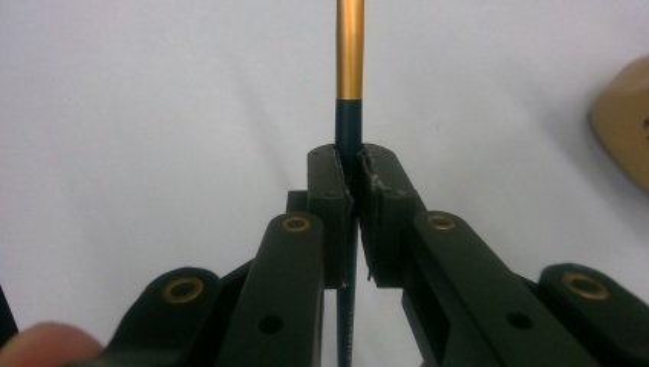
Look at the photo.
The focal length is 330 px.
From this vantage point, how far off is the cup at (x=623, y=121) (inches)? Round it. Looks like 6 inches.
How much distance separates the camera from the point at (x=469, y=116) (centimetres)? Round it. Its depth is about 18 centimetres.
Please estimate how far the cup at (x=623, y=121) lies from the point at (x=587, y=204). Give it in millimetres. Approximately 43 millimetres.
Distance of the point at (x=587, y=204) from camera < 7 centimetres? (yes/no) No.
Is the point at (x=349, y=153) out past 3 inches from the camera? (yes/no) Yes.
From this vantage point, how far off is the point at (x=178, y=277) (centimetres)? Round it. Depth: 6 centimetres.
